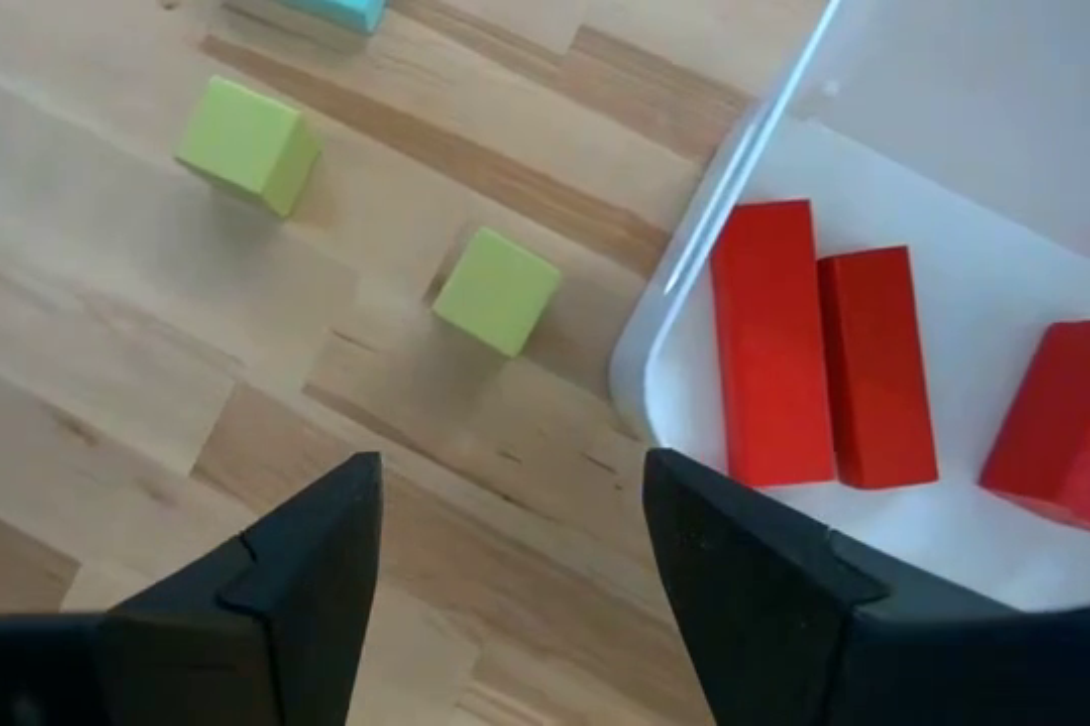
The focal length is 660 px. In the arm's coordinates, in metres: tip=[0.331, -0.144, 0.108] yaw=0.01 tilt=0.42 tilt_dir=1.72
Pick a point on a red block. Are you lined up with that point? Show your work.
Red block: at (883, 432)
Where the gripper would land: (511, 433)
Offset right in the image ≈ 0.120 m
Offset up in the image ≈ 0.001 m
Image right, in the arm's axes = (cos(yaw), sin(yaw)) = (cos(0.01), sin(0.01)) = (1.000, 0.010)
Image up, in the arm's axes = (-sin(yaw), cos(yaw)) = (-0.010, 1.000)
Move = offset right × image right + offset up × image up = 0.120 × (1.000, 0.010) + 0.001 × (-0.010, 1.000) = (0.120, 0.002) m
Target = tip + move = (0.331, -0.144) + (0.120, 0.002) = (0.451, -0.142) m
Distance to move = √(0.120² + 0.002²) = 0.120 m
Lined up (within 0.02 m)? 0.120 ≥ 0.02, so no
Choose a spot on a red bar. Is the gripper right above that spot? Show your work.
Red bar: at (1036, 474)
Where the gripper would land: (511, 433)
Offset right in the image ≈ 0.168 m
Offset up in the image ≈ -0.012 m
Image right, in the arm's axes = (cos(yaw), sin(yaw)) = (cos(0.01), sin(0.01)) = (1.000, 0.010)
Image up, in the arm's axes = (-sin(yaw), cos(yaw)) = (-0.010, 1.000)
Move = offset right × image right + offset up × image up = 0.168 × (1.000, 0.010) + (-0.012) × (-0.010, 1.000) = (0.168, -0.010) m
Target = tip + move = (0.331, -0.144) + (0.168, -0.010) = (0.499, -0.154) m
Distance to move = √(0.168² + (-0.010)²) = 0.168 m
Lined up (within 0.02 m)? 0.168 ≥ 0.02, so no
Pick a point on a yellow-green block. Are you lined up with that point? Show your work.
Yellow-green block: at (497, 291)
Where the gripper would land: (511, 433)
Offset right in the image ≈ -0.005 m
Offset up in the image ≈ 0.046 m
Image right, in the arm's axes = (cos(yaw), sin(yaw)) = (cos(0.01), sin(0.01)) = (1.000, 0.010)
Image up, in the arm's axes = (-sin(yaw), cos(yaw)) = (-0.010, 1.000)
Move = offset right × image right + offset up × image up = -0.005 × (1.000, 0.010) + 0.046 × (-0.010, 1.000) = (-0.005, 0.046) m
Target = tip + move = (0.331, -0.144) + (-0.005, 0.046) = (0.326, -0.098) m
Distance to move = √((-0.005)² + 0.046²) = 0.046 m
Lined up (within 0.02 m)? 0.046 ≥ 0.02, so no
